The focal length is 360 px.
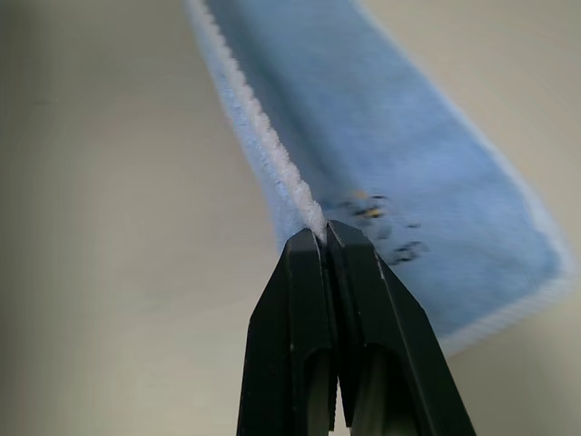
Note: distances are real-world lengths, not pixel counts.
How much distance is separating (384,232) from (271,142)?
0.093 metres

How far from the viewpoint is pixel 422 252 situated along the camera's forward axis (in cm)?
17.7

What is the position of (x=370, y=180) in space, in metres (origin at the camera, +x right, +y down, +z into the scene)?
(0.047, -0.021, 0.200)

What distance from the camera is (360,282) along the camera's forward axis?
66 mm

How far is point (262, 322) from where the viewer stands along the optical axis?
64 millimetres

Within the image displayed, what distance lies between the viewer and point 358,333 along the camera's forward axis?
0.060m

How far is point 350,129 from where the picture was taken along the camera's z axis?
8.50 inches

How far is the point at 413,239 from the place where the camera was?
181 mm

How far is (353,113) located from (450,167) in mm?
67

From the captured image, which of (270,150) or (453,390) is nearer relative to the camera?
(453,390)

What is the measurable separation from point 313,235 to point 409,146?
15.2cm

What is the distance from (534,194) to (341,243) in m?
0.184

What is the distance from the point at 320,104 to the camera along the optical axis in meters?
0.223

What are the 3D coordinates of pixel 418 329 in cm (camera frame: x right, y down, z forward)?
(2.3, 1.9, 6.2)

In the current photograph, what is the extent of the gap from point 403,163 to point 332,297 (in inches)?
6.05

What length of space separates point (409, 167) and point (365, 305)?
6.33 inches

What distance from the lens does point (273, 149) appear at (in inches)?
4.36

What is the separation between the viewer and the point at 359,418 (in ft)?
0.208

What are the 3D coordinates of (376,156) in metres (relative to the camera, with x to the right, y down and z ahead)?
(0.052, -0.035, 0.208)

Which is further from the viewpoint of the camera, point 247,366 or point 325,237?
point 325,237
